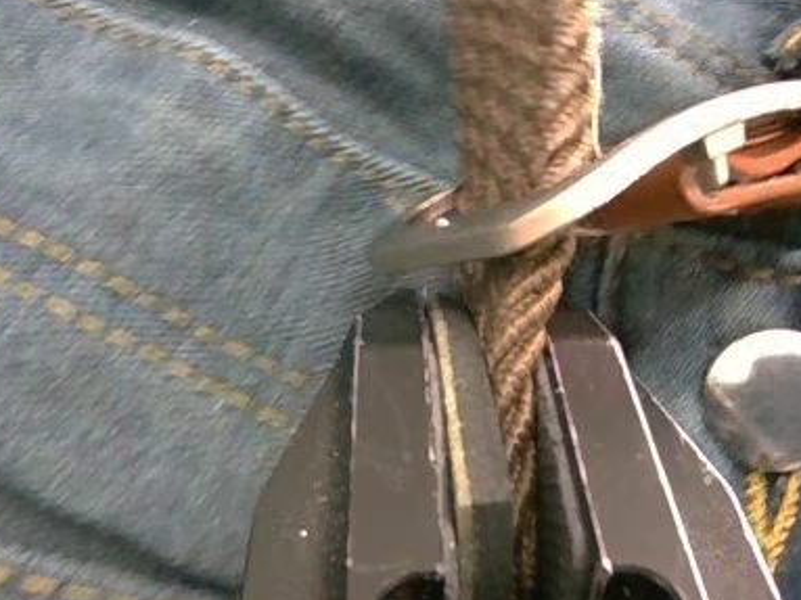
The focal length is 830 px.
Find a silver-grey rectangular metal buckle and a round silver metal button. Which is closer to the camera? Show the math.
Silver-grey rectangular metal buckle: pixel (607, 182), depth: about 7.0 cm
Round silver metal button: pixel (779, 398), depth: about 9.3 cm
Comparison: 7.0 < 9.3
Closer to the camera: silver-grey rectangular metal buckle
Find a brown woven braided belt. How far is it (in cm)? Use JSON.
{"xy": [521, 132], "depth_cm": 7.1}
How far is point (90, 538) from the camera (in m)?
0.09
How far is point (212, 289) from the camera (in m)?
0.10
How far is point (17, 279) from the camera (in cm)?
9.4
